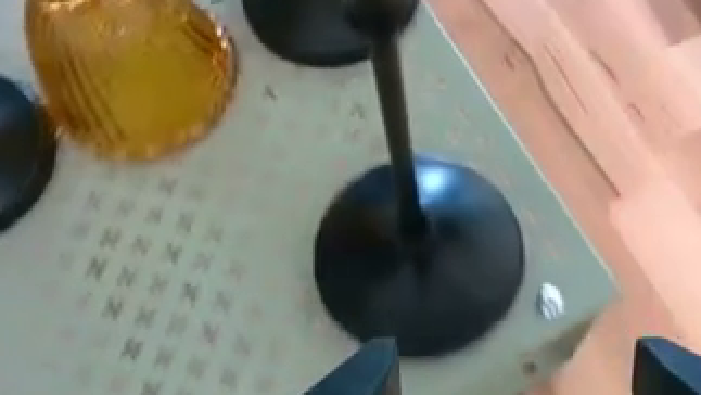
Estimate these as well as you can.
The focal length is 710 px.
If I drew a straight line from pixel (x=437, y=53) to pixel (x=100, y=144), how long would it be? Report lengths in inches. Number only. 4.8
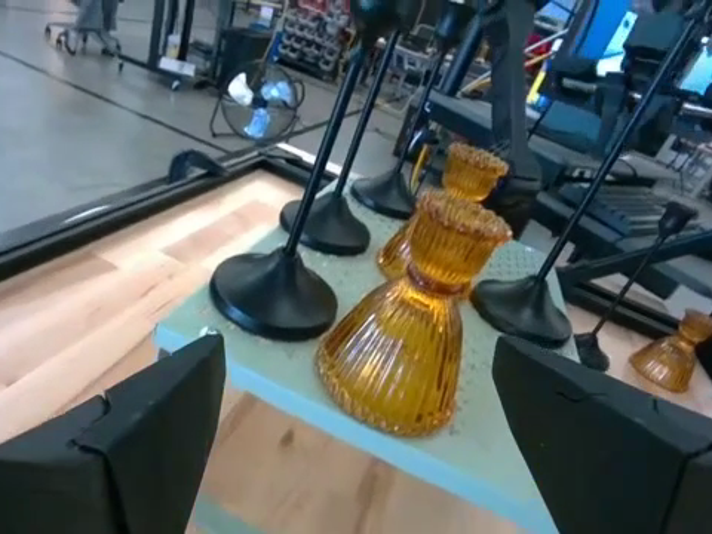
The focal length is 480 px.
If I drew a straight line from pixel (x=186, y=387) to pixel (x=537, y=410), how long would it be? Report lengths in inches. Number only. 2.5
